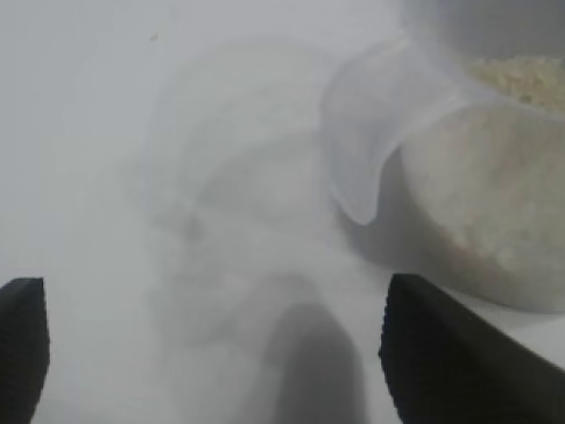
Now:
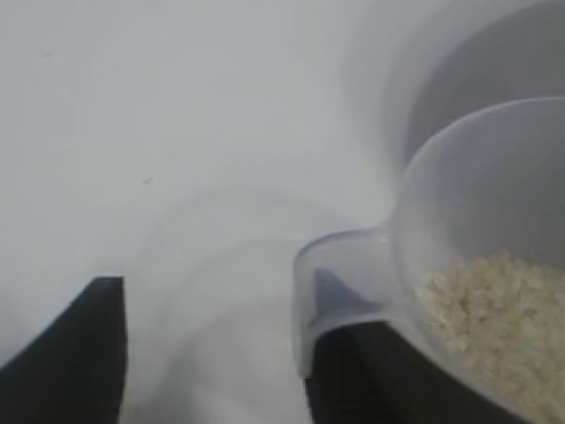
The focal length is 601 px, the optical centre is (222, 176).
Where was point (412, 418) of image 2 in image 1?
on the gripper
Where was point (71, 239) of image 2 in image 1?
[90, 94]
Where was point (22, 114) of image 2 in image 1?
out of view
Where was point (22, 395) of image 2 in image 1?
on the gripper
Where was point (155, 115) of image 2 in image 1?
out of view
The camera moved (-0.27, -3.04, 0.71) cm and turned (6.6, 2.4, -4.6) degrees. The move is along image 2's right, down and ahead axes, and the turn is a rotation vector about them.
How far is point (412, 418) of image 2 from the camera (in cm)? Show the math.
In image 1: it moves with the camera, so can't triangulate
Depth ≈ 7.1 cm
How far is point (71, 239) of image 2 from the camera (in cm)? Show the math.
In image 1: (90, 94)
Lens distortion: small
Without the rotation = (90, 94) rotated by (-6.6, -2.4, 4.6) degrees = (69, 152)
Disparity in y = 152 - 239 = -87 px
Pixels from centre = 152 - 176 = -24 px
Depth = (focal length * move down - pixels from centre * move ahead) / disparity = (601 * (-3.04) - (-24) * 0.71) / (-87) = (-1827.04 - (-17.04)) / (-87) = -1810 / (-87) = 20.8 cm
